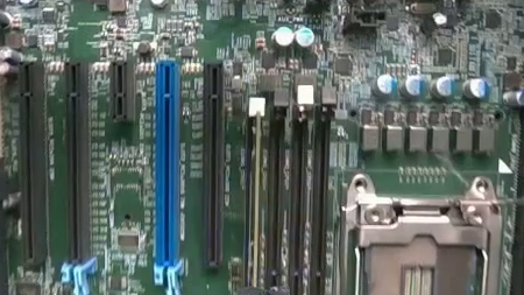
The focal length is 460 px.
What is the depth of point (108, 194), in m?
0.210
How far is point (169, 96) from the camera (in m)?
0.197
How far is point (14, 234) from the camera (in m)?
0.212
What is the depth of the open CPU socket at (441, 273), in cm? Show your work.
Actual span ≈ 6.9 cm
Opposite edges: (353, 270), (500, 275)
Span in pixels = sqrt((500 - 353)^2 + (275 - 270)^2) = 147 px
Depth = focal length * actual span / span in pixels = 460 * 6.9 / 147 = 21.6 cm
